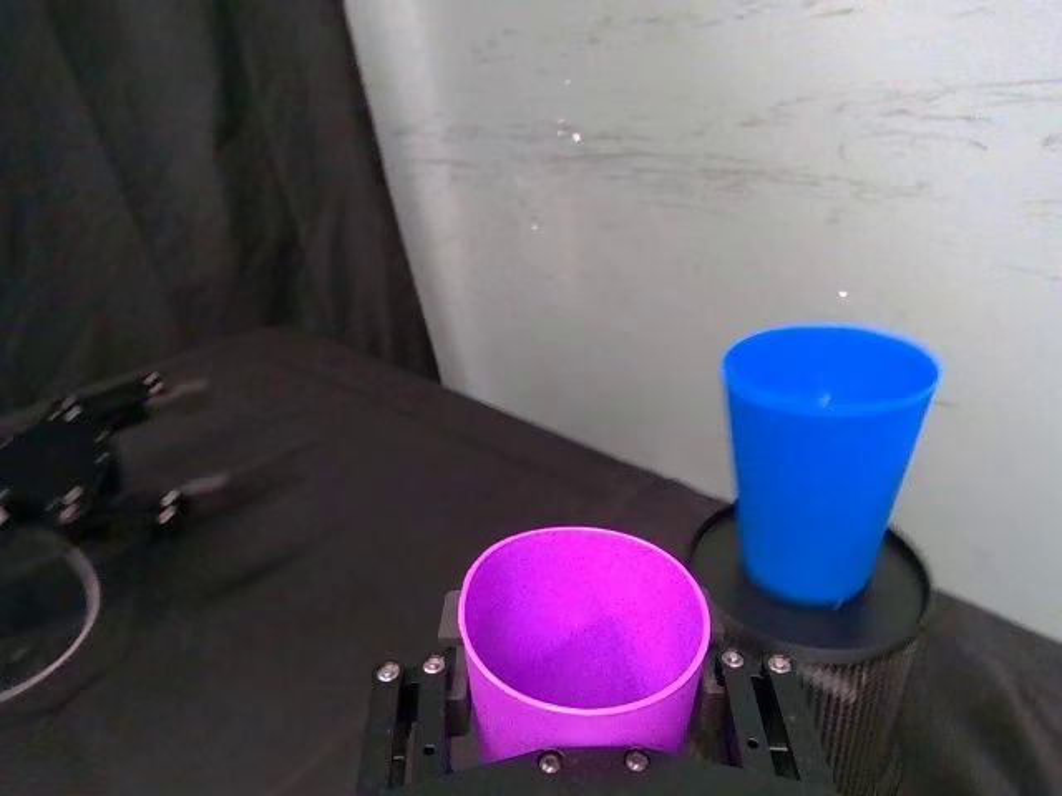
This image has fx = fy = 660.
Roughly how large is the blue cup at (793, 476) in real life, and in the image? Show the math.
Actual size: about 9.6 cm
Edges: (757, 585), (845, 326)
Size in pixels = sqrt((845 - 757)^2 + (585 - 326)^2) = 274 px
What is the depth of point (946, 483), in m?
0.61
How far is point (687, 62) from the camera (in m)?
0.61
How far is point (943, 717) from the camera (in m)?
0.28
